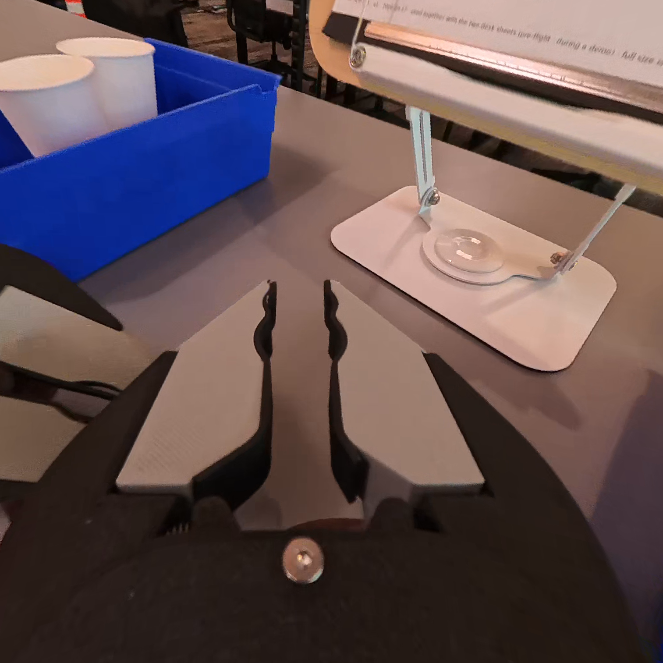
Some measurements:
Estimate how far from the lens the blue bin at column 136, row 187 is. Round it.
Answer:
Around 27 centimetres.
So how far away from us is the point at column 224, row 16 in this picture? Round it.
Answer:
Around 434 centimetres.
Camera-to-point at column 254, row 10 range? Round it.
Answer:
Around 220 centimetres.
